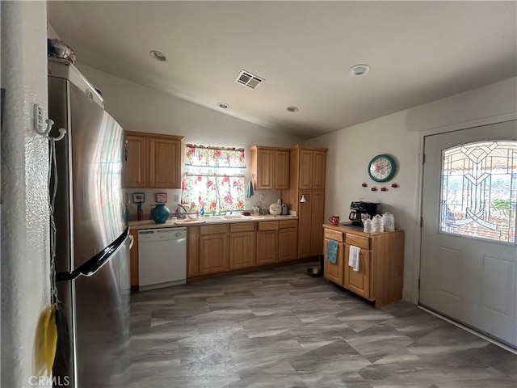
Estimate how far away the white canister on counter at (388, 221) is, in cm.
319.3
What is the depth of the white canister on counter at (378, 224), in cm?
309.0
